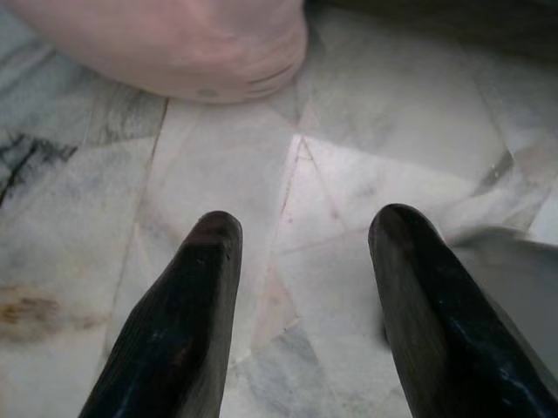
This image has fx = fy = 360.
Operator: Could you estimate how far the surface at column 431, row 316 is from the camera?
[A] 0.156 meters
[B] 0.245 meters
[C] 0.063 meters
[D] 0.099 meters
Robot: C
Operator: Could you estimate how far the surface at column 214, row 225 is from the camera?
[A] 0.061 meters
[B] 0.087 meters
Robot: B
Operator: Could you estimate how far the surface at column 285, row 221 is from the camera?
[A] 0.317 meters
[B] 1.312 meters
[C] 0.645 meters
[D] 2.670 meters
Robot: C
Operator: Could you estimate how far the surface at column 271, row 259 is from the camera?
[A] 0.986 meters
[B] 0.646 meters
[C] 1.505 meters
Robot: B
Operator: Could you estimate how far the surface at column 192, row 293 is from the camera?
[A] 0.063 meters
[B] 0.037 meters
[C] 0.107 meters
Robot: A
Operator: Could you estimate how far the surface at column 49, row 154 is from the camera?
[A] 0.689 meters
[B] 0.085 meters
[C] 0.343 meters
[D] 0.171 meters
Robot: A
